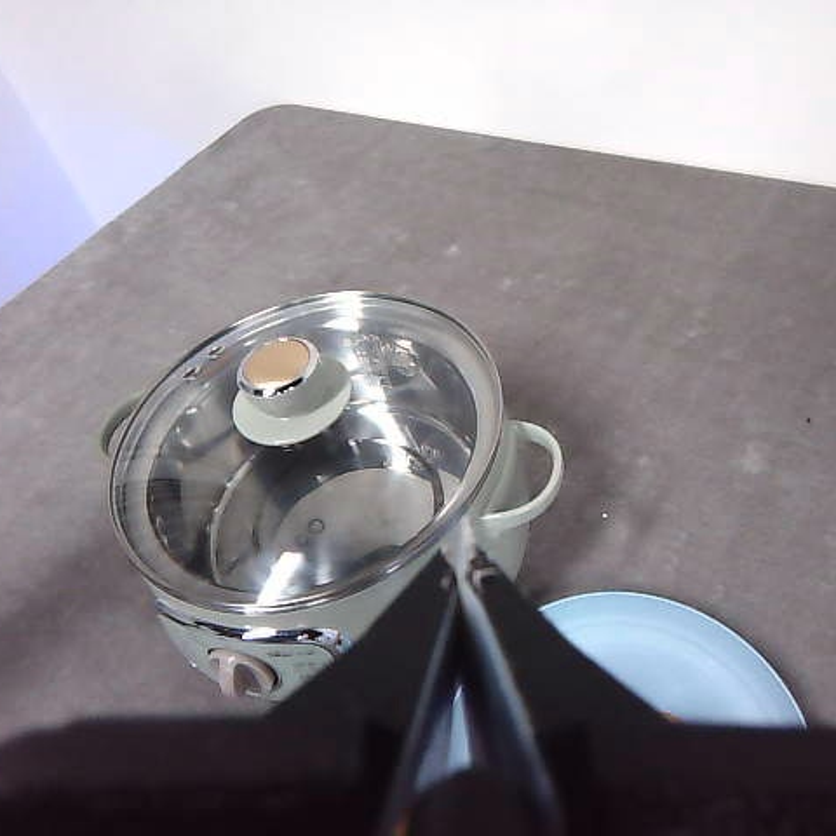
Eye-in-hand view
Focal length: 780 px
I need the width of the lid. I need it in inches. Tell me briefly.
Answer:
9.3in or so.
